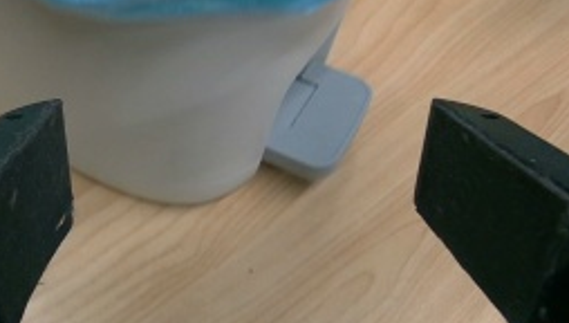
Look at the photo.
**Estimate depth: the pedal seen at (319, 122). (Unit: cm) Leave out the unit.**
24.3

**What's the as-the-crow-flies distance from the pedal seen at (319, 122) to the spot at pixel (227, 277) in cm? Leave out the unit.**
8.6

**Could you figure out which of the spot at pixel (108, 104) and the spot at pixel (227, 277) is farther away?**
spot at pixel (227, 277)

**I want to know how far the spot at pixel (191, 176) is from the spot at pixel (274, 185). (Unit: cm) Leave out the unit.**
5.4

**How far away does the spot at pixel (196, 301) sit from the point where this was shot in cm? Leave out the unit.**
20.8

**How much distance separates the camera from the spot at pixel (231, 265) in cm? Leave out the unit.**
22.2

